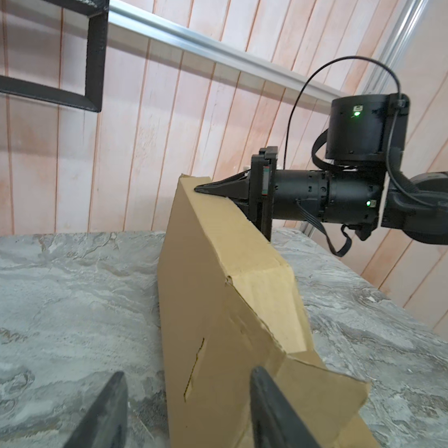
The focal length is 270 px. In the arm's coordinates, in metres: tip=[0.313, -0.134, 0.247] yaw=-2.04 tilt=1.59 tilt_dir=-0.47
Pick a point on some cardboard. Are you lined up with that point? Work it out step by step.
Cardboard: pixel (235, 324)
Going straight down, the gripper lands: below the picture
Offset right in the picture ≈ 0.039 m
Offset up in the picture ≈ 0.067 m
Picture right, in the arm's axes = (cos(yaw), sin(yaw)) = (cos(-2.04), sin(-2.04)) = (-0.452, -0.892)
Picture up, in the arm's axes = (-sin(yaw), cos(yaw)) = (0.892, -0.452)
Move = offset right * picture right + offset up * picture up = 0.039 * (-0.452, -0.892) + 0.067 * (0.892, -0.452) = (0.042, -0.065) m
Target = tip + move = (0.313, -0.134) + (0.042, -0.065) = (0.355, -0.199) m
Length of the move = sqrt(0.042^2 + (-0.065)^2) = 0.077 m
Lined up (within 0.02 m)? 0.077 >= 0.02, so no
